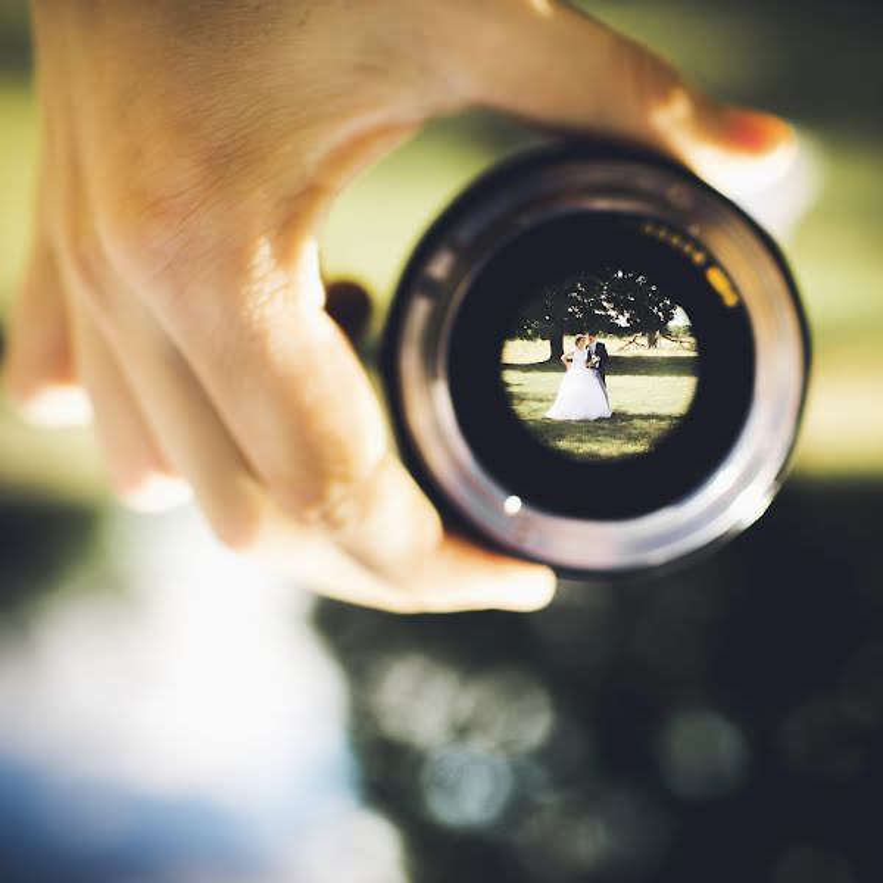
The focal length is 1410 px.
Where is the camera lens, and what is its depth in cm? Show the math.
Pixel: (596, 361)
Edges: (484, 178), (708, 543)
Size in pixels = √((708 − 484)² + (543 − 178)²) = 428 px
True size ≈ 7.3 cm
Distance from the camera = focal length × true size / size in pixels = 1410 × 7.3 / 428 = 24.0 cm
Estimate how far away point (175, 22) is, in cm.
24.0
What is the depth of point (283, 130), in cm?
23.4
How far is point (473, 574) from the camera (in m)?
0.249
